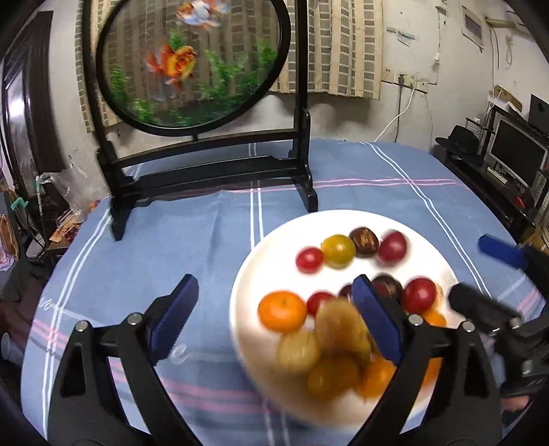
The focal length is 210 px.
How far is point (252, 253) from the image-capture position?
8.75 inches

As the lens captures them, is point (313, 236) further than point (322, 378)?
Yes

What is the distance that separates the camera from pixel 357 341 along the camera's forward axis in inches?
5.19

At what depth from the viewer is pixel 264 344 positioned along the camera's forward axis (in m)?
0.163

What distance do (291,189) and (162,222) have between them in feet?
0.754

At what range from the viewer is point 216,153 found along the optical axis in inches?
19.03

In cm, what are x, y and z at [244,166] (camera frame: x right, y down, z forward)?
(-5.1, -8.5, 34.5)

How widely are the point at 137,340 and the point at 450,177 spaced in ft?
1.986

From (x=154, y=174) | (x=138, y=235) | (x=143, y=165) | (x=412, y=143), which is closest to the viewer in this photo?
(x=138, y=235)

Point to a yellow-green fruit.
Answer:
(338, 250)

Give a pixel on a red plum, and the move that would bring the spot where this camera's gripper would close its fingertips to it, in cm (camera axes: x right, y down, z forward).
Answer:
[392, 245], offset (12.9, -0.4, 7.4)

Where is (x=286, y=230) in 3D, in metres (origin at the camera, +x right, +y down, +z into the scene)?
(0.014, 0.016, 0.249)

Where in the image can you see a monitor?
[514,151]

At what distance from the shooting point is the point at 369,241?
0.240 m

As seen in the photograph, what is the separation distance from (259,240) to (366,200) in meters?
0.189

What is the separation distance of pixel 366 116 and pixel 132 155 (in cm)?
101.1

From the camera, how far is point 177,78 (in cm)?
23.1

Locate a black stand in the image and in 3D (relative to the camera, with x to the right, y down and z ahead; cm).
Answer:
(206, 171), at (-11.5, -7.7, 33.7)

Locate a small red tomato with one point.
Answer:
[309, 259]

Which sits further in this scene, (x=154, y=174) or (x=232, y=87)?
(x=154, y=174)

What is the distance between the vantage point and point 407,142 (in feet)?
3.188

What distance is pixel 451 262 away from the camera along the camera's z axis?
220mm

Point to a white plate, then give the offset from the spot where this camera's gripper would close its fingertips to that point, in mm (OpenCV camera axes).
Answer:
[271, 271], offset (-3, 23, 93)
